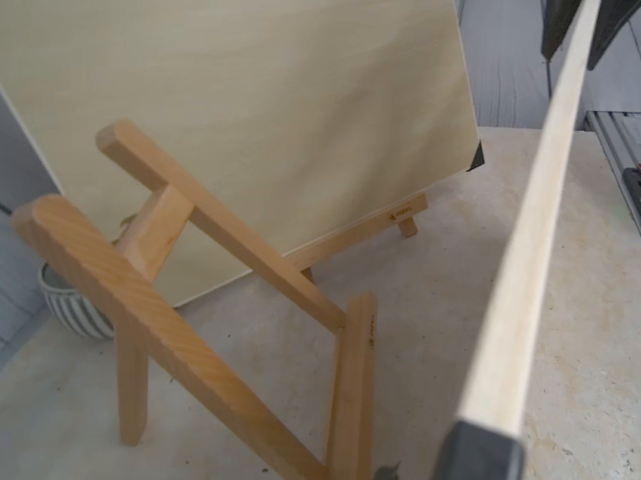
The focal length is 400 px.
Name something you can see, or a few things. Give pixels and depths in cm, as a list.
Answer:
- striped bowl (74, 309): 44.9 cm

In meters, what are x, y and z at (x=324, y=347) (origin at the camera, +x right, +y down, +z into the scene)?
(0.007, 0.102, 0.408)

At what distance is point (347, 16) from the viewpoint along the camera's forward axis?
0.409 metres

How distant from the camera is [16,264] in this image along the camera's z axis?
0.527m

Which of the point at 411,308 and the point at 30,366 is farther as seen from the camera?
the point at 30,366

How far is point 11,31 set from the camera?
1.106 feet

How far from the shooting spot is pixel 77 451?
38.8 cm

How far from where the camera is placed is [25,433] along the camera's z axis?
0.412 metres

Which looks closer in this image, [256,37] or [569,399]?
[569,399]

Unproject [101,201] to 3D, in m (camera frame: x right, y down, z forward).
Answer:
(-0.164, -0.027, 0.374)

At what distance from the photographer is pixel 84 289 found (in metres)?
0.202

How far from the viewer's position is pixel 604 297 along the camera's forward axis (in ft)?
1.245

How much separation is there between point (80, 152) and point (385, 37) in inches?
11.45

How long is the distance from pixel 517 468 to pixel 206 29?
392 millimetres

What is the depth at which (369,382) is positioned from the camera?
1.092 feet

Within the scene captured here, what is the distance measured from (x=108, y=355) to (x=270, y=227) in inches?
7.58

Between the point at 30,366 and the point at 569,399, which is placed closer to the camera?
the point at 569,399

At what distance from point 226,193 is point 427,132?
0.245 meters
